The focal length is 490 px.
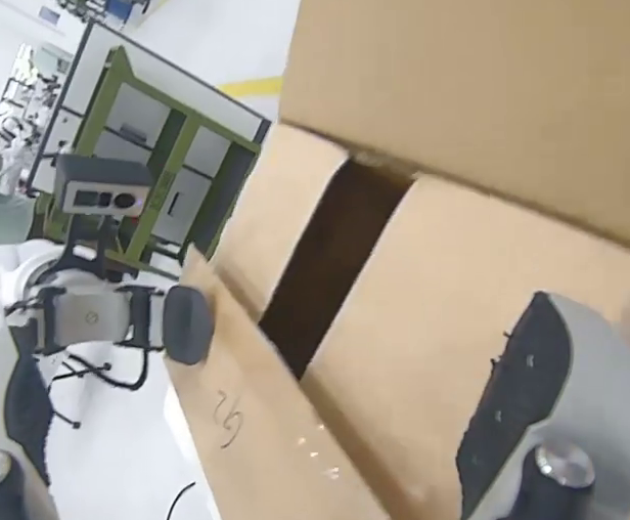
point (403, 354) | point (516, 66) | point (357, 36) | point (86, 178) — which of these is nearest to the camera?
point (516, 66)

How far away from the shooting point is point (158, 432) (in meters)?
2.08

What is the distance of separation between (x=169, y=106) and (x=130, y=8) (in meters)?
4.21

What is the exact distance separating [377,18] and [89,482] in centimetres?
291.0

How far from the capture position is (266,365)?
0.28m

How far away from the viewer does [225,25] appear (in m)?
3.09

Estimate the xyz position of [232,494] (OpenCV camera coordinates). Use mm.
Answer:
(-50, 140, 276)

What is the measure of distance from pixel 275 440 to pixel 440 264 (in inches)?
5.18

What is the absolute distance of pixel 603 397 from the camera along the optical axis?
0.08 m

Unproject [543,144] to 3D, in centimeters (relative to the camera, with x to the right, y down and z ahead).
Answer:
(7.5, -3.8, 16.7)

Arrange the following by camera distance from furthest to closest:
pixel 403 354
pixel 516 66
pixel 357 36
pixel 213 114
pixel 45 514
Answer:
pixel 213 114 > pixel 357 36 > pixel 403 354 > pixel 516 66 > pixel 45 514

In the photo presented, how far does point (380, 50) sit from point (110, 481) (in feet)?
8.50

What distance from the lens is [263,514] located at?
24.9 centimetres

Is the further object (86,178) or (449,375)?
(86,178)

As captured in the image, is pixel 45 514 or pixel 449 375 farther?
pixel 449 375

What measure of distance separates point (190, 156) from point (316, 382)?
5.802 feet

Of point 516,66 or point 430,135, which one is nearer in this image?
point 516,66

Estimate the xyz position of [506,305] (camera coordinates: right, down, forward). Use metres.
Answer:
(0.065, 0.015, 0.170)

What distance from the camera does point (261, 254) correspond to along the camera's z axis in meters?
0.34

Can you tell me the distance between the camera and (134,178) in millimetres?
358

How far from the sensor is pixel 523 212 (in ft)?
0.57

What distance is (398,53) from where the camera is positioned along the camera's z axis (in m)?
0.24

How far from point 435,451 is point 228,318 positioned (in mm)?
184
